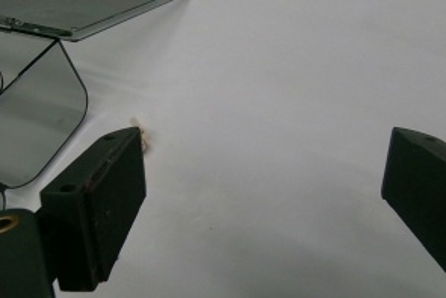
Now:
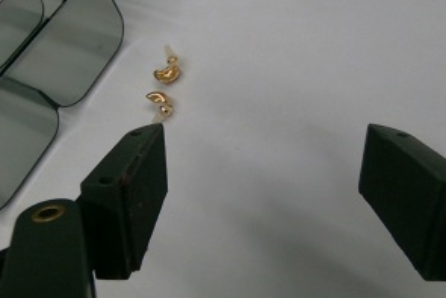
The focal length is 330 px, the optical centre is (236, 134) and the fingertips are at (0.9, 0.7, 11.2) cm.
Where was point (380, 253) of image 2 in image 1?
out of view
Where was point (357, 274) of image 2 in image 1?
out of view
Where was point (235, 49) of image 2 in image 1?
[206, 120]
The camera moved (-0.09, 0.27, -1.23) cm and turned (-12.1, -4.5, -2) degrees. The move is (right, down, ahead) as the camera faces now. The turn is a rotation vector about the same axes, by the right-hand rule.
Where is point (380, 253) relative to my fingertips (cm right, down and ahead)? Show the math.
Match in image 1: out of view, so can't triangulate
Depth ~ 12.4 cm
Right of the camera = (x - centre x) * depth / focal length = (380 - 236) * 12.4 / 330 = 5.4 cm
Down from the camera = (y - centre y) * depth / focal length = (253 - 134) * 12.4 / 330 = 4.5 cm
Offset = (right, down, depth) - fingertips = (5.4, 4.5, 12.4) - (0.9, 0.7, 11.2) = (4.5, 3.8, 1.2) cm
Between the fingers? no
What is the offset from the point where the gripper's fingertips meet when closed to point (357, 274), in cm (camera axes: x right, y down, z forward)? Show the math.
Match in image 1: out of view, so can't triangulate
Depth ~ 12.1 cm
Right of the camera = (x - centre x) * depth / focal length = (357 - 236) * 12.1 / 330 = 4.4 cm
Down from the camera = (y - centre y) * depth / focal length = (274 - 134) * 12.1 / 330 = 5.1 cm
Offset = (right, down, depth) - fingertips = (4.4, 5.1, 12.1) - (0.9, 0.7, 11.2) = (3.5, 4.4, 0.9) cm
Between the fingers? no
